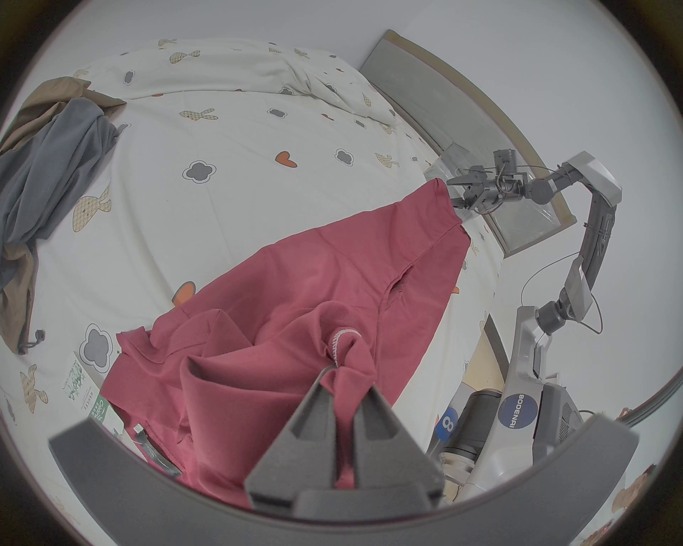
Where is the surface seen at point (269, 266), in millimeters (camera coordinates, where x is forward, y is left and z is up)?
(179, 73, 7)

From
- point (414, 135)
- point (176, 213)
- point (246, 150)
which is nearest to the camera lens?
point (176, 213)

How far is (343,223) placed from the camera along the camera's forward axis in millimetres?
253

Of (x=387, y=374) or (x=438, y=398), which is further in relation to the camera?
(x=438, y=398)

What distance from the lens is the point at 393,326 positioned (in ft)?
0.78

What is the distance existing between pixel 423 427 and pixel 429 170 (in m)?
0.65

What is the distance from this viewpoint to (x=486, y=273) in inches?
20.26

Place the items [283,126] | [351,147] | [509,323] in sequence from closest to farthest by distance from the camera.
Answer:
[283,126] < [351,147] < [509,323]

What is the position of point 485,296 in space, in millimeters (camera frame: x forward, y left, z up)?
(458, -427, -70)

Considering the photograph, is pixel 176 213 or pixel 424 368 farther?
pixel 424 368

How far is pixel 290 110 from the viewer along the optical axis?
0.35 m

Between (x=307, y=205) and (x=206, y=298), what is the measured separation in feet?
0.62

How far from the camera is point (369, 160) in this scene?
406 millimetres

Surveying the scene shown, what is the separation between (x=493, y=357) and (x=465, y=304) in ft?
3.85

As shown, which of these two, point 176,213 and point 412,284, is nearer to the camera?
point 176,213

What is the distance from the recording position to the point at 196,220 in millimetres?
178

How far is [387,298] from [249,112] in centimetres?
45.2

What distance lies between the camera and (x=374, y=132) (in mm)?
505

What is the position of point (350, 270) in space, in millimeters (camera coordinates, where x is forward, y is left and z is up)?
(221, -11, 4)

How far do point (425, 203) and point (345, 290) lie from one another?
262 millimetres

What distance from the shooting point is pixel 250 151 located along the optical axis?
250 millimetres

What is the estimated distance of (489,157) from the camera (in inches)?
25.05

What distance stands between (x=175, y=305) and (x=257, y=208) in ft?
0.49
